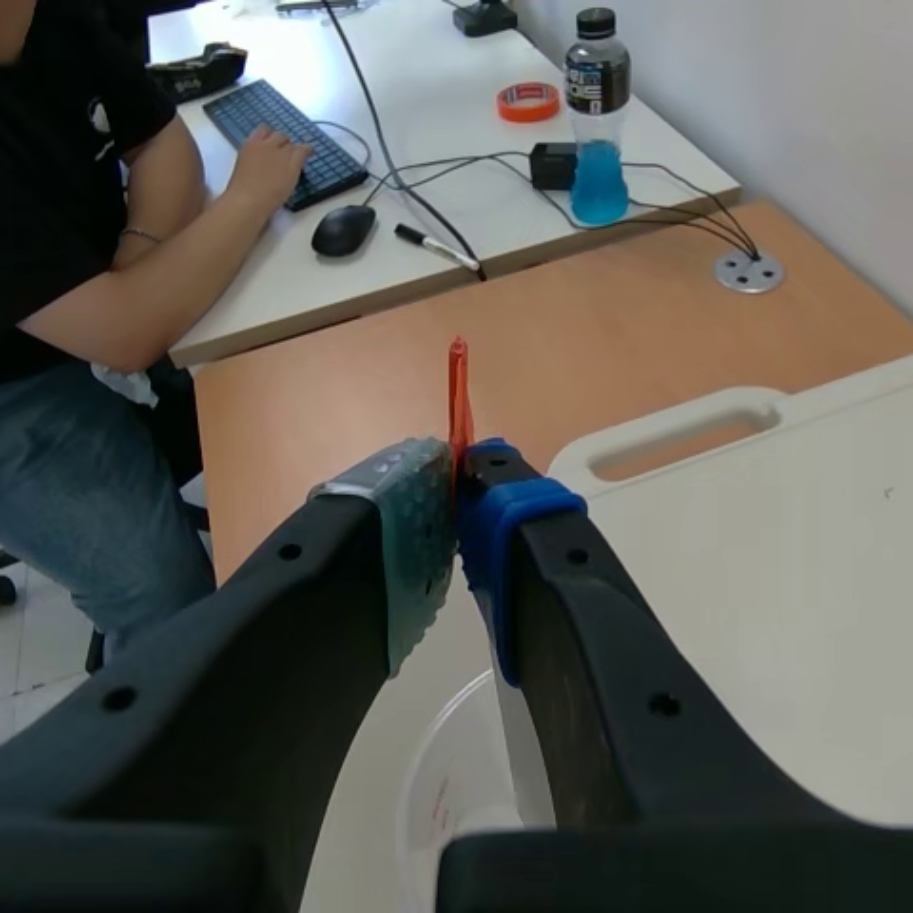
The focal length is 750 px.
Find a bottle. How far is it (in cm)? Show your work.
Pixel: (600, 61)
Edges: (571, 116), (622, 116)
Apparent span = 622 - 571 = 51 px
Real span ≈ 5.6 cm
Distance = focal length · real span / apparent span = 750 · 5.6 / 51 = 82.4 cm
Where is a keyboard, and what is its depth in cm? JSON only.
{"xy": [253, 105], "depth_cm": 115.6}
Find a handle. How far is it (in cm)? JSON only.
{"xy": [738, 404], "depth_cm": 39.8}
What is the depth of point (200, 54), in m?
1.309
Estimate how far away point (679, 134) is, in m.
1.019
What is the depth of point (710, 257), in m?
0.846
